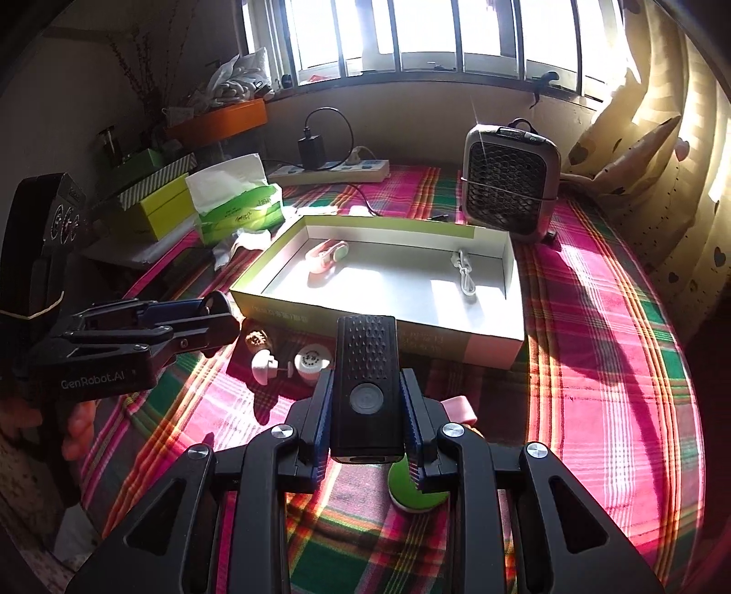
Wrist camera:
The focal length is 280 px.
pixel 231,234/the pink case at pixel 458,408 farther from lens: Pixel 231,234.
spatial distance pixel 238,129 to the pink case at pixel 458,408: 709mm.
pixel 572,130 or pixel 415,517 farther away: Pixel 572,130.
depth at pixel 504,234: 259mm.
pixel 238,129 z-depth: 527mm.
